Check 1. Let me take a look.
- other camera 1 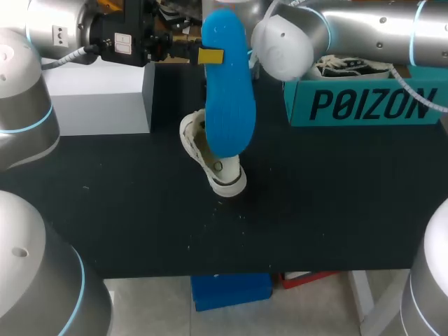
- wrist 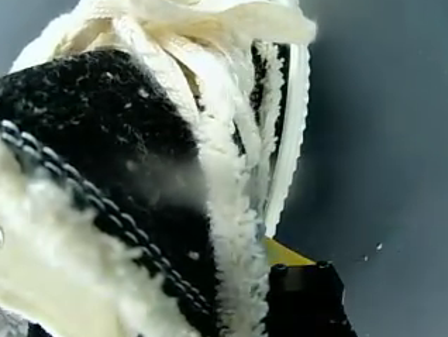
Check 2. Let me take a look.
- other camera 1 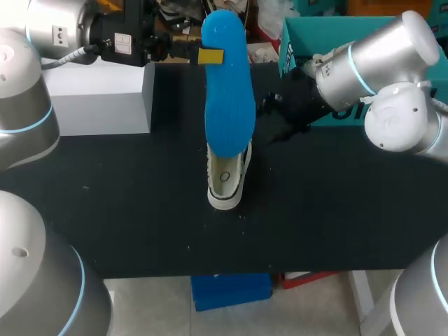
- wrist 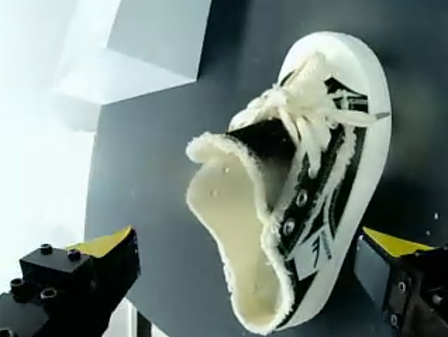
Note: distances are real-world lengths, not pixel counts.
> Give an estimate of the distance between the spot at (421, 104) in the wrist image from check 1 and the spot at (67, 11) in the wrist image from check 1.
28.4cm.
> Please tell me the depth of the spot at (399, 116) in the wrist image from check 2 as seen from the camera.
20.4cm.
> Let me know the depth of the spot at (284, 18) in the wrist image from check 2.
30.0cm.
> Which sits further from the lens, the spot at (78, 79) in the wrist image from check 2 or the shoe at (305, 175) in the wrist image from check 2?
The spot at (78, 79) in the wrist image from check 2.
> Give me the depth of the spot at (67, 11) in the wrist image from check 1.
19.1cm.
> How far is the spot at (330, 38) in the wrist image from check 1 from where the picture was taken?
17.7cm.
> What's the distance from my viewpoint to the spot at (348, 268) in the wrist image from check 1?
20.2cm.
